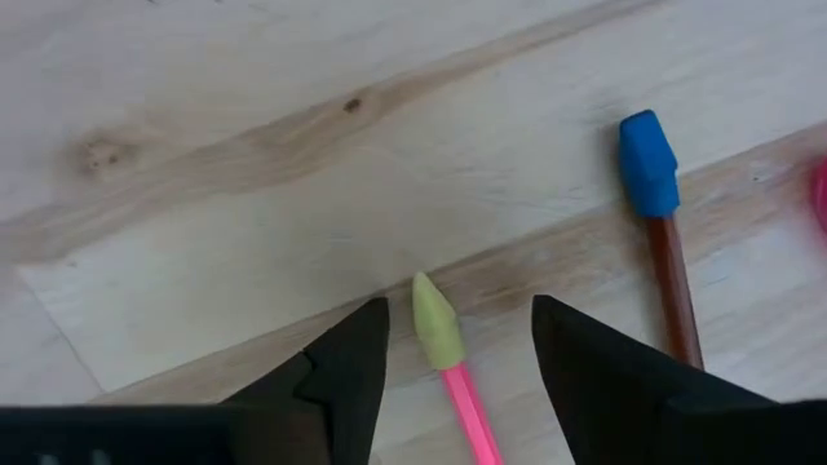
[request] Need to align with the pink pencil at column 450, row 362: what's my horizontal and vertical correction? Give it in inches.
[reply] left 0.1 and down 0.5
